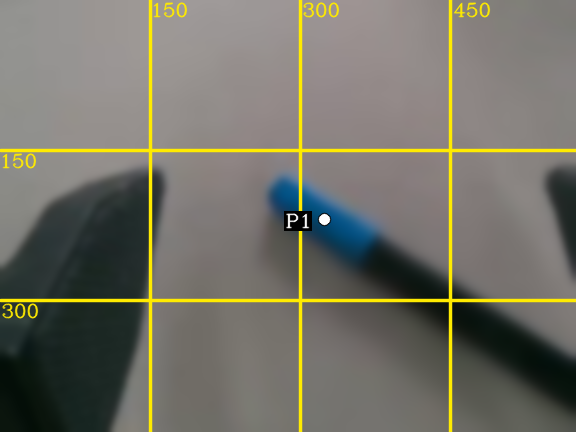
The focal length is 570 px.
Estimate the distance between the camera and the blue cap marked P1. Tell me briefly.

Roughly 161 mm.

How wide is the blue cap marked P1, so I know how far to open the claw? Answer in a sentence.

I'd say 12 mm.

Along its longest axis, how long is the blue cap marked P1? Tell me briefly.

Roughly 35 mm.

